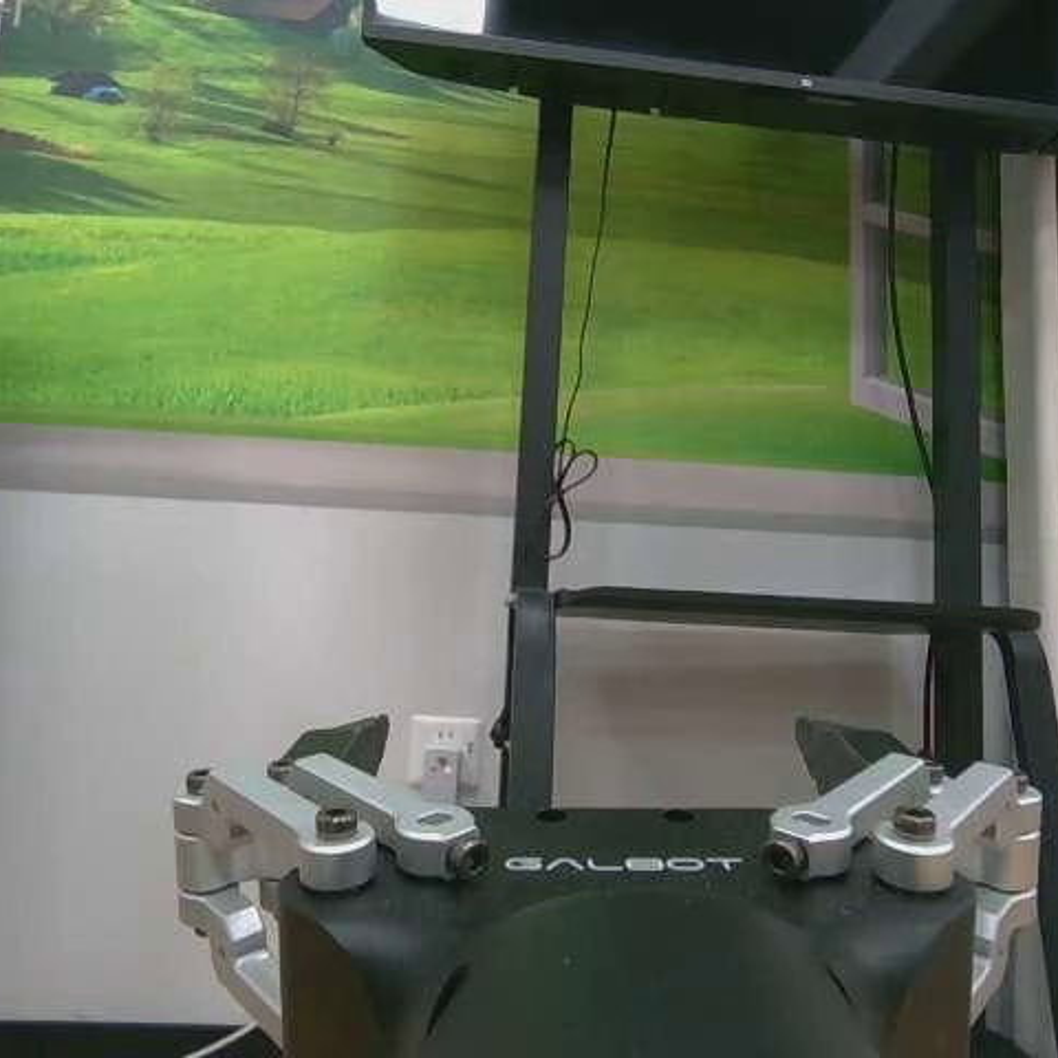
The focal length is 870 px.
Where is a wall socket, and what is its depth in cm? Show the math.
Position in the image: (446, 743)
Edge pixels: (411, 757), (481, 757)
Apparent size = 481 - 411 = 70 px
True size: about 8.6 cm
Distance from the camera = focal length * true size / apparent size = 870 * 8.6 / 70 = 106.9 cm
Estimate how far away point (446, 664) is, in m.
1.072
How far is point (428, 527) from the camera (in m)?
1.090
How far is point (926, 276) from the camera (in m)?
1.175
